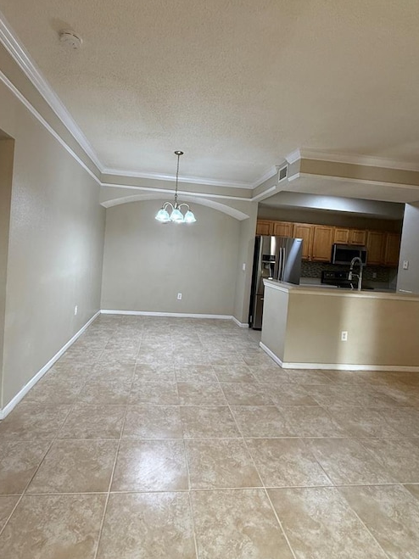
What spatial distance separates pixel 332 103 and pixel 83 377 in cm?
330

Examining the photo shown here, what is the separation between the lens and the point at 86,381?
2.90 metres

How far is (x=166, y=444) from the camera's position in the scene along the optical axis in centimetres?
207

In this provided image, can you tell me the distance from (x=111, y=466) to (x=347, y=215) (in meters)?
6.39

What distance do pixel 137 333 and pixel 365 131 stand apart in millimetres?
3847

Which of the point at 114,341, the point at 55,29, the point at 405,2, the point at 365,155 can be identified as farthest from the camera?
the point at 114,341

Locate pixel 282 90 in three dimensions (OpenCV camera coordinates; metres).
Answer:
(0.54, -1.41, 2.17)

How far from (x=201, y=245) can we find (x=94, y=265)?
2.04m

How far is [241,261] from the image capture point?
5745 millimetres

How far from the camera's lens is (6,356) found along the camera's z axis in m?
2.13

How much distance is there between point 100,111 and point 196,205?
317 cm

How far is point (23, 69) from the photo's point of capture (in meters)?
1.92

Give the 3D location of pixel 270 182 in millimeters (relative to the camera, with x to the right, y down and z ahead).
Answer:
(897, -1463, 4459)

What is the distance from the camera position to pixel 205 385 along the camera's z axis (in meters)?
3.03

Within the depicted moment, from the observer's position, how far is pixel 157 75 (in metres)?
2.05

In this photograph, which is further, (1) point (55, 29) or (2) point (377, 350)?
(2) point (377, 350)

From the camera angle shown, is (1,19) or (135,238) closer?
(1,19)

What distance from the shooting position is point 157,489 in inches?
66.5

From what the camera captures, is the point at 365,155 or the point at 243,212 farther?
the point at 243,212

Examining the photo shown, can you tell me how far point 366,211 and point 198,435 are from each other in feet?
16.9

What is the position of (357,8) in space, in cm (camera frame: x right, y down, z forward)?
(71, -131, 141)

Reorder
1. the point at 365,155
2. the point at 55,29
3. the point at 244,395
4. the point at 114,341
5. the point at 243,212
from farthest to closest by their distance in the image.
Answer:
the point at 243,212, the point at 114,341, the point at 365,155, the point at 244,395, the point at 55,29

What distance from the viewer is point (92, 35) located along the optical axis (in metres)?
1.65
